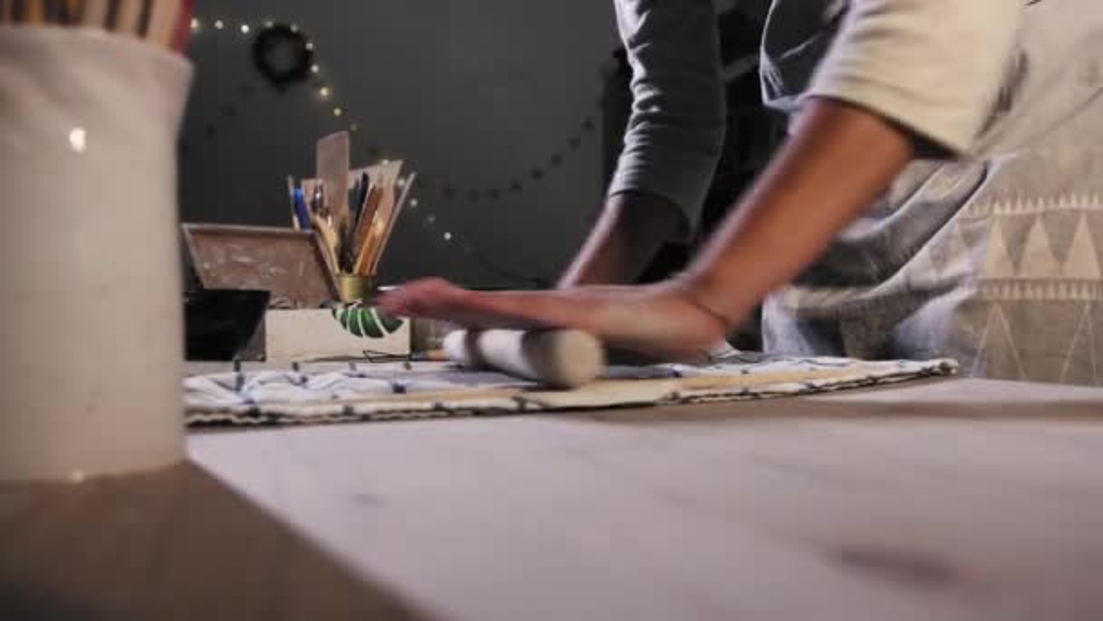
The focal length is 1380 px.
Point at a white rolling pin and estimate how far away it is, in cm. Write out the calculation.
Pixel: (530, 354)
Edges: (445, 345), (605, 362)
Apparent size = sqrt((605 - 445)**2 + (362 - 345)**2) = 161 px
True size ~ 10.5 cm
Depth = focal length * true size / apparent size = 1380 * 10.5 / 161 = 90.0 cm
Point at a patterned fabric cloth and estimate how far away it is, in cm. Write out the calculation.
Pixel: (507, 391)
Edges: (185, 402), (953, 369)
Apparent size = sqrt((953 - 185)**2 + (402 - 369)**2) = 769 px
True size ~ 49.9 cm
Depth = focal length * true size / apparent size = 1380 * 49.9 / 769 = 89.5 cm
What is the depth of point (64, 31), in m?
0.623
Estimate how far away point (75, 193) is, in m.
0.634
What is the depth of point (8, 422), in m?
0.624
